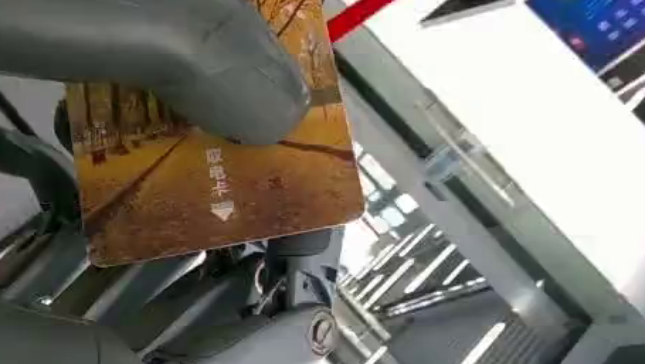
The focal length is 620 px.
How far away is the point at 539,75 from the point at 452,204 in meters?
0.897

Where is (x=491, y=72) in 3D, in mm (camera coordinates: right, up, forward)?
(922, 600, 3446)

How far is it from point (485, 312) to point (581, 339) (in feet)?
1.816

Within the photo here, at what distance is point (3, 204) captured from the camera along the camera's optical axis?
2408 millimetres

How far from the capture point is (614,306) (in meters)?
3.395

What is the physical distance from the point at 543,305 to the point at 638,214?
2.486ft

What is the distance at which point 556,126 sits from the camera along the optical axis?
3.440 metres

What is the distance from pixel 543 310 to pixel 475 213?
2.315 feet

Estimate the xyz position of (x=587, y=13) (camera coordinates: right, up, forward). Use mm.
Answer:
(2643, 1689, 6306)

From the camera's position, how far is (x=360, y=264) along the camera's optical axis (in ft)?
12.140

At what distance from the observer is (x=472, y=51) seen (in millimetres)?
3461

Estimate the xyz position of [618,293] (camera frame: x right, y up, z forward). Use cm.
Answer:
(155.0, -59.1, 328.5)

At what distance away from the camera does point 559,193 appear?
130.89 inches

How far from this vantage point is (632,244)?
334.5 cm

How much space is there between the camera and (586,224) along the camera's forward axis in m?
3.312

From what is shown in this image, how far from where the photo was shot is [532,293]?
373.8cm

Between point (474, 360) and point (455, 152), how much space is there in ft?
3.965
